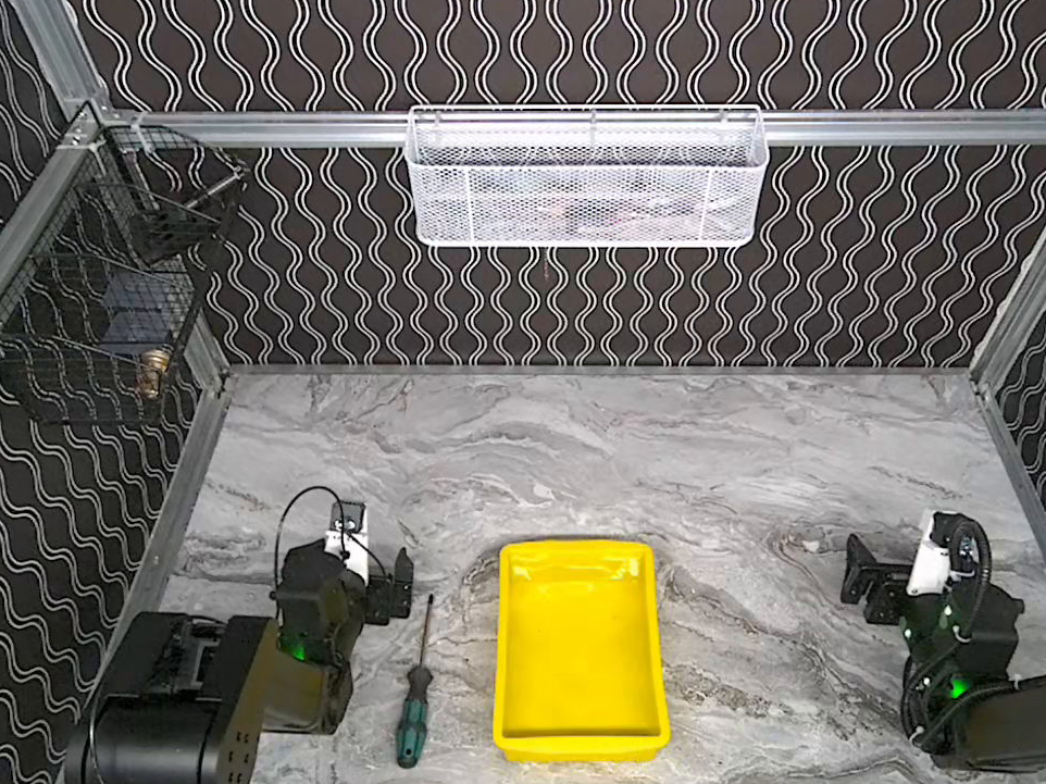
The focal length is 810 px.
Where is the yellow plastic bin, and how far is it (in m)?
(582, 663), 0.927 m
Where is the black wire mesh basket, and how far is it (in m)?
(107, 299), 0.925 m
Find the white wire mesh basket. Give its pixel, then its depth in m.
(592, 183), 0.620 m
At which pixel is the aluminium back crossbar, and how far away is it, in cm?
(122, 131), 93.0 cm
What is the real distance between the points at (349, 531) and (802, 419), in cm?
68.0
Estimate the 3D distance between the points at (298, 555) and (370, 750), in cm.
24.2
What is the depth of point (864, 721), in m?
0.896
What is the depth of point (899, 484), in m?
1.100
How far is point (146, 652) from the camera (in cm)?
52.2
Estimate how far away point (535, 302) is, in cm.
118.3
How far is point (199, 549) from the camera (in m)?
1.035
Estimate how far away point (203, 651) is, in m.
0.556
